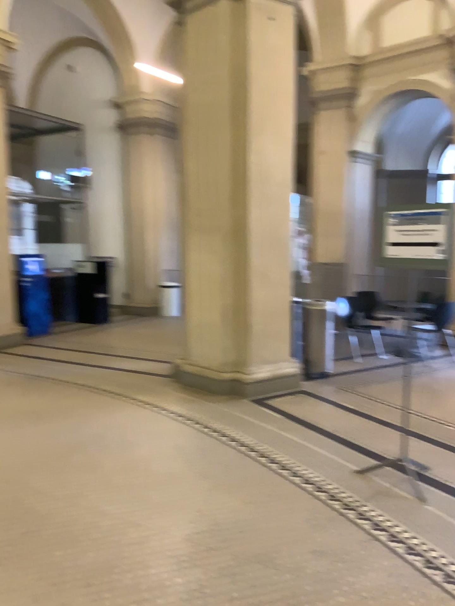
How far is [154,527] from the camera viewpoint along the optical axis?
9.17ft

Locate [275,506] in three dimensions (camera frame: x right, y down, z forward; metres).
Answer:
(0.29, 1.25, 3.02)

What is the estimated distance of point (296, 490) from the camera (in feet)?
10.6

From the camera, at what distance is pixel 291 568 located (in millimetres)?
2463

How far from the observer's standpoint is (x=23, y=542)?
267 cm

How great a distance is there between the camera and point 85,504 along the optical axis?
3041mm

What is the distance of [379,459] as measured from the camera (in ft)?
12.1

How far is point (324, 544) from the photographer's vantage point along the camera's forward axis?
8.68 ft

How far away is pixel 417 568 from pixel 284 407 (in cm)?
243

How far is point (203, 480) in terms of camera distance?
334cm

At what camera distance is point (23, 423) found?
4.37 metres

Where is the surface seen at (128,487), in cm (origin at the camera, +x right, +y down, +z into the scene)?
(-63, 122, 324)

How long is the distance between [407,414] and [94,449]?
2.74 metres

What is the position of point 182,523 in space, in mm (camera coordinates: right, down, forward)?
(-247, 1272, 2844)

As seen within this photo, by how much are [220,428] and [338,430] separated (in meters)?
0.99
